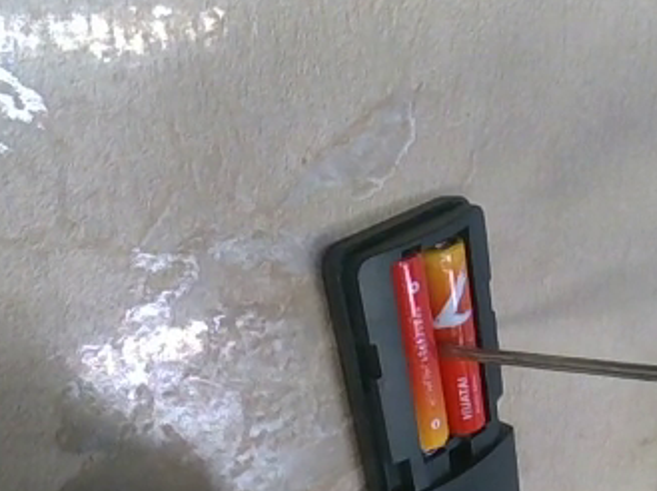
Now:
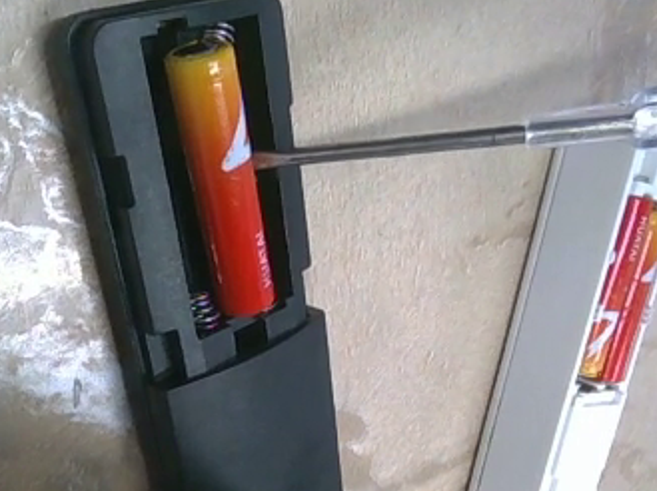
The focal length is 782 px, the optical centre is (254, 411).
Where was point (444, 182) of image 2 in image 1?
[629, 398]
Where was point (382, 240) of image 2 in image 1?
[580, 439]
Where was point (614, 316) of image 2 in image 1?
out of view
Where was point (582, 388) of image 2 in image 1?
out of view
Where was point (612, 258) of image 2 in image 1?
out of view
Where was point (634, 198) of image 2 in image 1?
out of view
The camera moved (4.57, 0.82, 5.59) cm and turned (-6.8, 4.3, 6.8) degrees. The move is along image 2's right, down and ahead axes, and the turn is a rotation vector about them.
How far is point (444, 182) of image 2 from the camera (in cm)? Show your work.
Same point in image 1: (629, 398)
Lens distortion: small
Without the rotation = (629, 398) rotated by (6.8, -4.3, -6.8) degrees = (554, 266)
Parallax in x = 554 - 444 = 110 px
Pixels from centre = 554 - 254 = 300 px
Depth = (focal length × move right - pixels from centre × move ahead) / parallax = (782 × 4.57 - 300 × 5.59) / 110 = (3573.74 - 1677) / 110 = 1896.74 / 110 = 17.2 cm
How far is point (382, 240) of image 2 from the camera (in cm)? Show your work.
Same point in image 1: (580, 439)
Lens distortion: small
Without the rotation = (580, 439) rotated by (6.8, -4.3, -6.8) degrees = (510, 312)
Parallax in x = 510 - 382 = 128 px
Pixels from centre = 510 - 254 = 256 px
Depth = (focal length × move right - pixels from centre × move ahead) / parallax = (782 × 4.57 - 256 × 5.59) / 128 = (3573.74 - 1431.04) / 128 = 2142.7 / 128 = 16.7 cm
